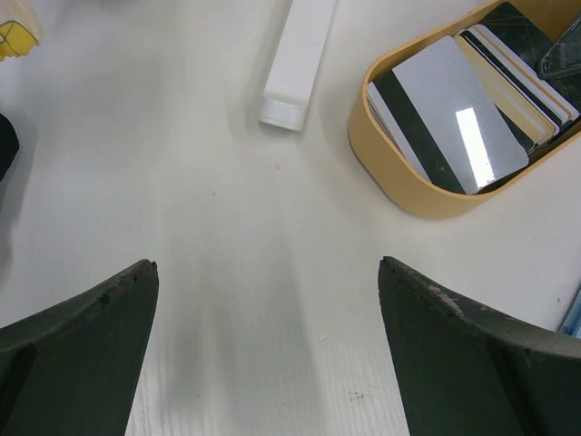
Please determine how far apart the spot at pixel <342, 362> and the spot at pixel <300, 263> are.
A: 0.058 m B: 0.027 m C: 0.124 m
A
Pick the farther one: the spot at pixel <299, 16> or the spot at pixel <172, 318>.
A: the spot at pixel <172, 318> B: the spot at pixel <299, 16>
B
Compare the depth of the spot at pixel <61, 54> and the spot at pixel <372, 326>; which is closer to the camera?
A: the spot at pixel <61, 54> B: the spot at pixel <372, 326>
B
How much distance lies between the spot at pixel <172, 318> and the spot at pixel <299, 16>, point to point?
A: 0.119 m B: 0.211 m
B
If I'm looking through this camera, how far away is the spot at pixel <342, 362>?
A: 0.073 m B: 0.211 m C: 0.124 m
B
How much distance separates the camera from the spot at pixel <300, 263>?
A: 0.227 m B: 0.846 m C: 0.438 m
A
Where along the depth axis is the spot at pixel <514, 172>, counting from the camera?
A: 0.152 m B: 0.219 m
B
